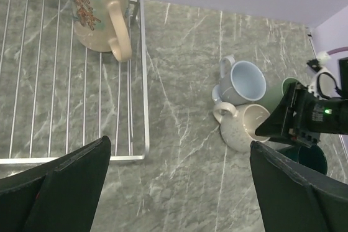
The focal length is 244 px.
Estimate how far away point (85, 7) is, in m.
0.33
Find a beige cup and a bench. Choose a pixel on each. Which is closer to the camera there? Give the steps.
Beige cup: at (97, 2), depth ≈ 32.1 cm
Bench: at (190, 208), depth ≈ 46.2 cm
Compare the depths: 32.1 < 46.2
Closer to the camera: beige cup
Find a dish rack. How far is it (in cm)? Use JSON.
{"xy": [145, 102], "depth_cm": 46.0}
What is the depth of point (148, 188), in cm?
43.9
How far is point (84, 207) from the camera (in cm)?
11.4
